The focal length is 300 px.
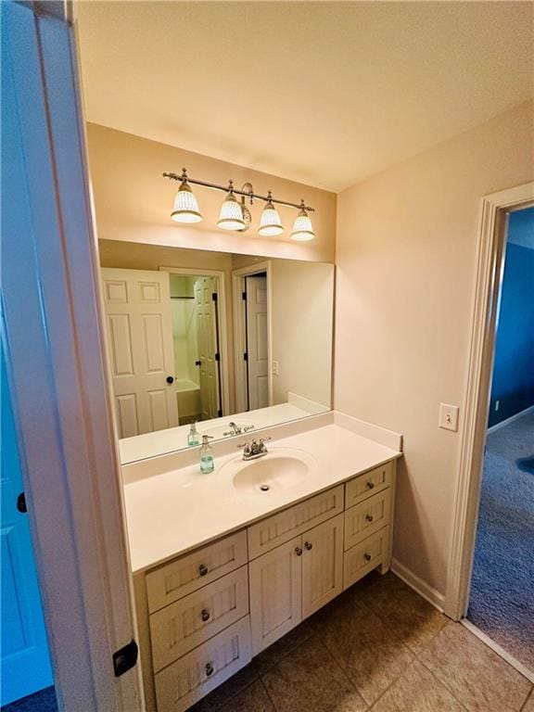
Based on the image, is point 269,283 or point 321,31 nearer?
point 321,31

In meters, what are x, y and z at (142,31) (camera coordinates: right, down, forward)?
(-0.34, -0.88, 0.81)

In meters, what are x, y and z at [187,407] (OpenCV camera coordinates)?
(-0.44, 0.28, 1.63)

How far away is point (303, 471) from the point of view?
1.58 metres

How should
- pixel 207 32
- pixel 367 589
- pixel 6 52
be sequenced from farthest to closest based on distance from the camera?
1. pixel 367 589
2. pixel 207 32
3. pixel 6 52

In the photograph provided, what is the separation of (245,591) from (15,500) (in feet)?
3.13

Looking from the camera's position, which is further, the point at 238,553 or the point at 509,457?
the point at 509,457

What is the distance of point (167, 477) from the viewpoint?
1.44m

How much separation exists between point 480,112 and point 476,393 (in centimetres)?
113

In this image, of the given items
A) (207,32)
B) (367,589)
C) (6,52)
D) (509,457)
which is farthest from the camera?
(509,457)

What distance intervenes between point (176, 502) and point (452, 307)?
4.98 ft

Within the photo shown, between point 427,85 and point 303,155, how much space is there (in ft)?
1.87

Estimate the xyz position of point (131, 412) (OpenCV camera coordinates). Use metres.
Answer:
(-0.67, 0.28, 1.46)

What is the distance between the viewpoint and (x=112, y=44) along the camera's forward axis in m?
0.84

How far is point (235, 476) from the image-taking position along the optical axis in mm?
1482

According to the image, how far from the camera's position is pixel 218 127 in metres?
1.22

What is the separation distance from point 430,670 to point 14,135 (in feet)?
6.98

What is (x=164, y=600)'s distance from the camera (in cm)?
100

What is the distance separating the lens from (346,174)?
1.65 metres

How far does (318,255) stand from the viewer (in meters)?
1.87

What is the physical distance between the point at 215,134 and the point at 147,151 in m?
0.30

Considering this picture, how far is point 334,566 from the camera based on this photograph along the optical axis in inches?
57.6

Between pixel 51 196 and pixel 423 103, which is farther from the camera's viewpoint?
pixel 423 103
